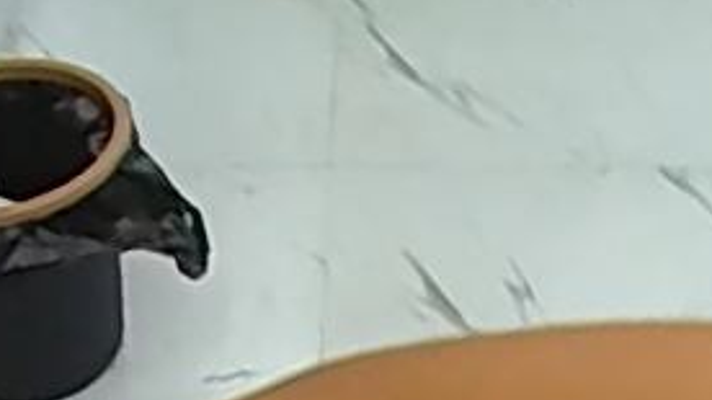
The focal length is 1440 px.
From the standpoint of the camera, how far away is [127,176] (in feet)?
4.264

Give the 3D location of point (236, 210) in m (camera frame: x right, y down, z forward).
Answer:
(-0.140, 0.012, 1.676)

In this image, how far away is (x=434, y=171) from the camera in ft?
5.689

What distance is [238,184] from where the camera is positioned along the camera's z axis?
168.9 cm

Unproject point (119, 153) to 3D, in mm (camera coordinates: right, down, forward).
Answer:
(-215, -42, 1301)

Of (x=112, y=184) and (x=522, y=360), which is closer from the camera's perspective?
(x=522, y=360)

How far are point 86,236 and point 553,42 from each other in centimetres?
81.3

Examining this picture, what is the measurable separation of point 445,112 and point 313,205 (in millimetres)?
240

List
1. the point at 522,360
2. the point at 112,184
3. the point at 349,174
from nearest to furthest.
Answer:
the point at 522,360
the point at 112,184
the point at 349,174

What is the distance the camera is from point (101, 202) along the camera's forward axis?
128.2 cm

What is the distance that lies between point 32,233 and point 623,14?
0.967 metres

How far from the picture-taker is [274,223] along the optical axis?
1696 millimetres

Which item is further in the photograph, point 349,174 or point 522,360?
point 349,174

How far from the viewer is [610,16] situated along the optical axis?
6.300 ft

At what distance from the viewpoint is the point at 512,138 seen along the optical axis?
1733 mm

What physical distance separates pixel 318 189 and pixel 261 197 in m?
0.069

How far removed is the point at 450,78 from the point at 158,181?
1.998 ft

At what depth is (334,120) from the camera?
187.5 cm

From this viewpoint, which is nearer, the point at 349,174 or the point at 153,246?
the point at 153,246

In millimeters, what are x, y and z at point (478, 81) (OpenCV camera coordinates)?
(155, -150, 1859)

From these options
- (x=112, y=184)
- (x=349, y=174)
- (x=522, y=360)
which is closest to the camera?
(x=522, y=360)

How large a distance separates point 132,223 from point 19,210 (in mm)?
114

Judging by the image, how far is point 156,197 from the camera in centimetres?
132.7
